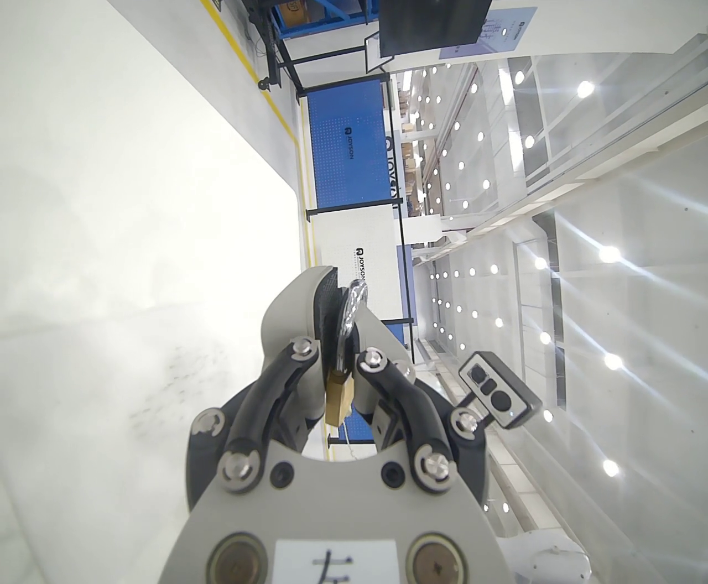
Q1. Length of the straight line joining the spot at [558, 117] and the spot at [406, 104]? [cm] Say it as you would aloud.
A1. three hundred seventeen centimetres

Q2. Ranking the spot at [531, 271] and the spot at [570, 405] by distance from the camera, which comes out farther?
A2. the spot at [531, 271]

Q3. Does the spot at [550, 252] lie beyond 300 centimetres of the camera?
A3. yes

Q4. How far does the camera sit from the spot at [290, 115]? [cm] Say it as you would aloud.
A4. two hundred eighty-seven centimetres

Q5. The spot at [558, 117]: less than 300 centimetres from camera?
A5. no

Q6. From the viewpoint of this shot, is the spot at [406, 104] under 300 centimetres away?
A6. no

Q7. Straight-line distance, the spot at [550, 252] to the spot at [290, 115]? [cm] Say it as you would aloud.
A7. five hundred five centimetres

